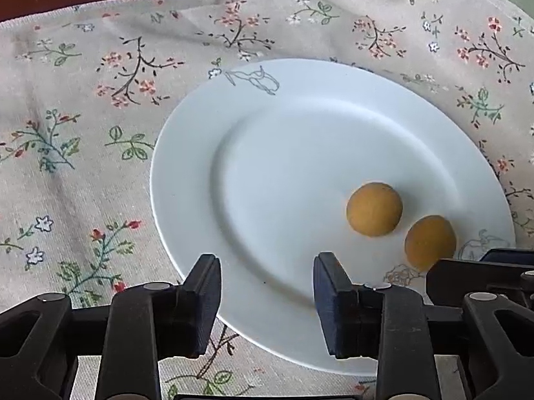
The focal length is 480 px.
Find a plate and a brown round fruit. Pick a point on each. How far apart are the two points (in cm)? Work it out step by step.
Plate: pixel (259, 159), depth ≈ 26.6 cm
Brown round fruit: pixel (374, 206), depth ≈ 24.2 cm
Offset across the image ≈ 6.3 cm
Depth offset = 26.6 - 24.2 = 2.4 cm
Distance = √(offset across the image² + depth offset²) = √(6.3² + 2.4²) = 6.7 cm
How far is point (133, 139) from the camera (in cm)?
26.3
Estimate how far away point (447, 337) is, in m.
0.09
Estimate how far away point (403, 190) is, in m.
0.27
